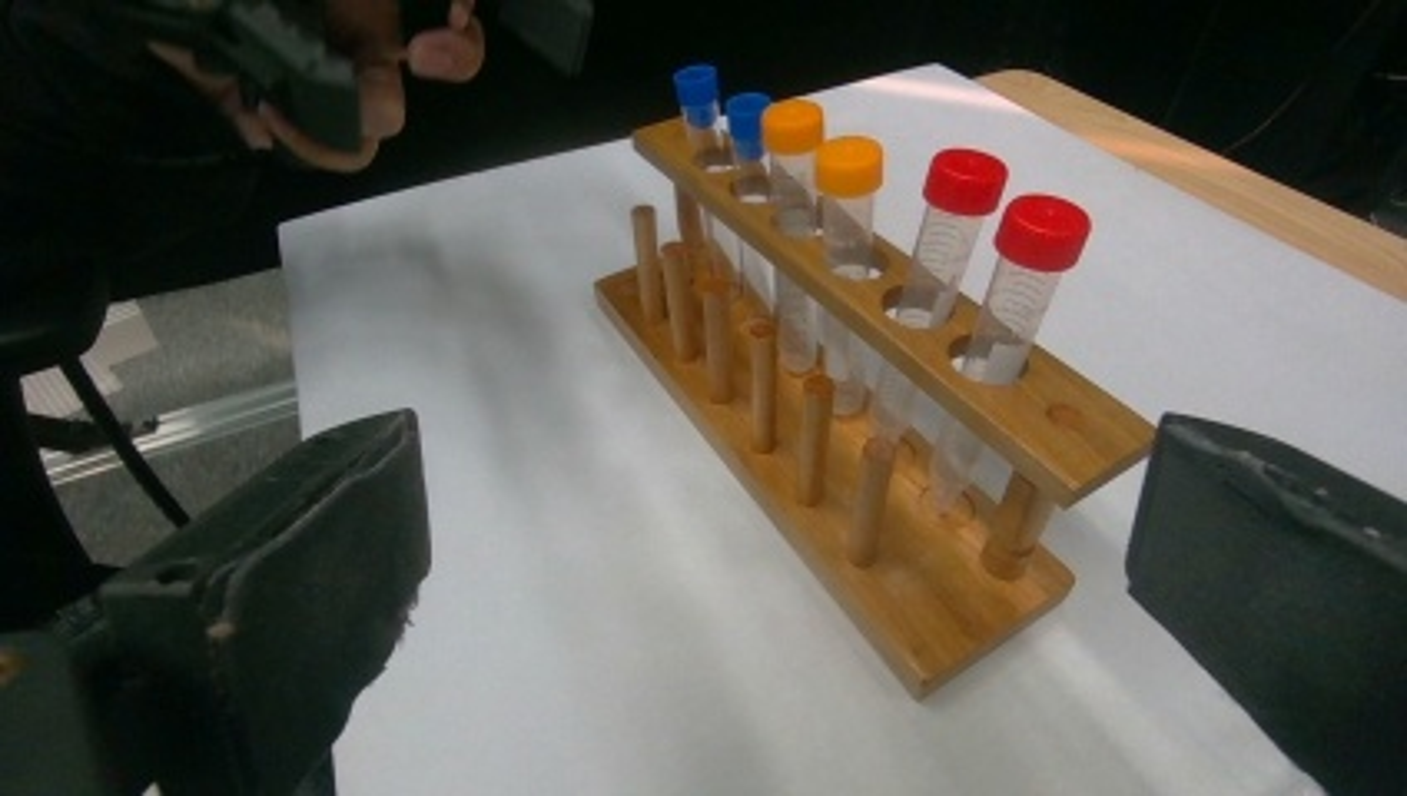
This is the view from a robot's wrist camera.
Question: Please work out how wide the cap near (1043, 233) is. (in inches) Format: JSON
Answer: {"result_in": 0.8}

